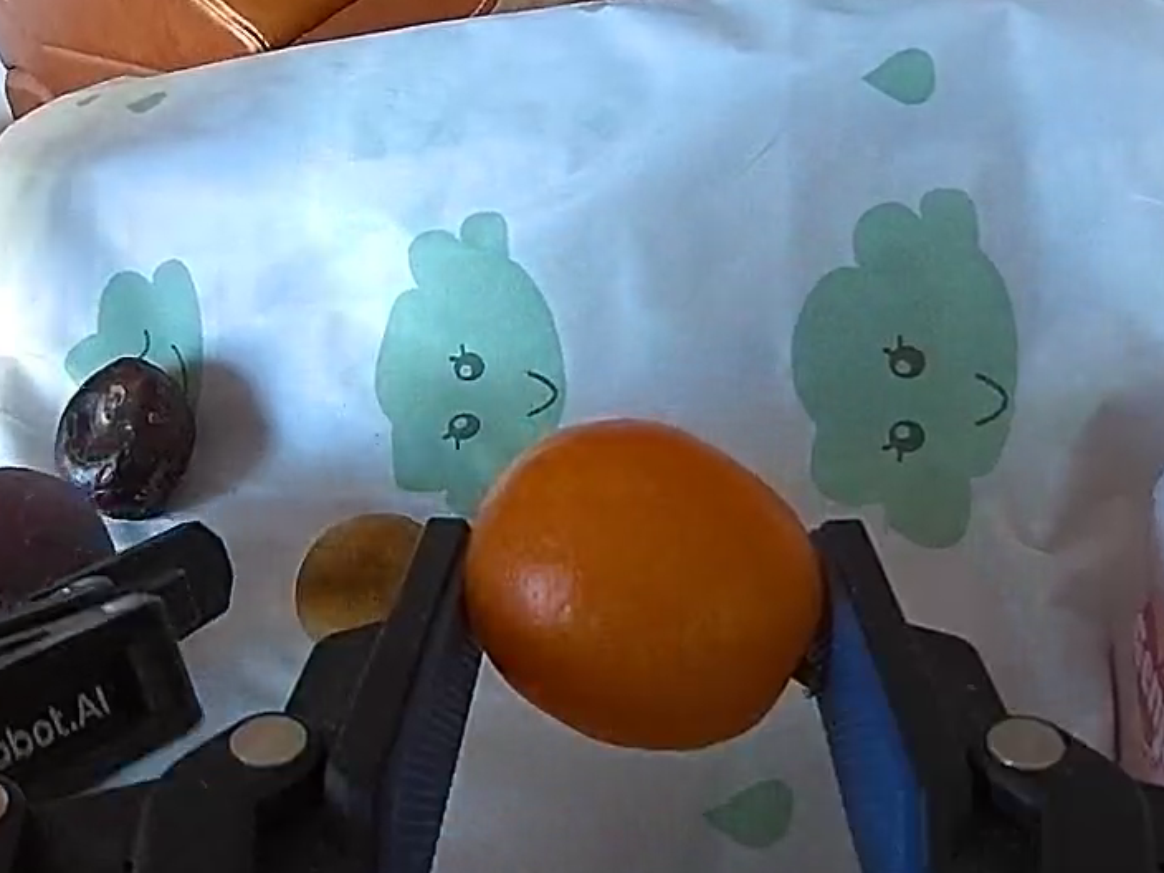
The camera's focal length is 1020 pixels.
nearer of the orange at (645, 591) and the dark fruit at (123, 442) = orange
